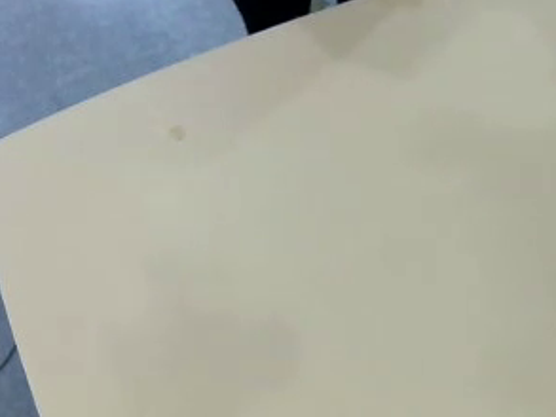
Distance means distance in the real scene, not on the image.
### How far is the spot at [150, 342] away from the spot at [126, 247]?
about 0.115 metres

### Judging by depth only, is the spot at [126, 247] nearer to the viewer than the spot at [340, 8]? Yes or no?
yes

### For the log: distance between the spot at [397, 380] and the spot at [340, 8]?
about 0.497 metres

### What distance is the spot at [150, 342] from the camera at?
about 0.704 metres

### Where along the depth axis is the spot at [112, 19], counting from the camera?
about 2.106 metres

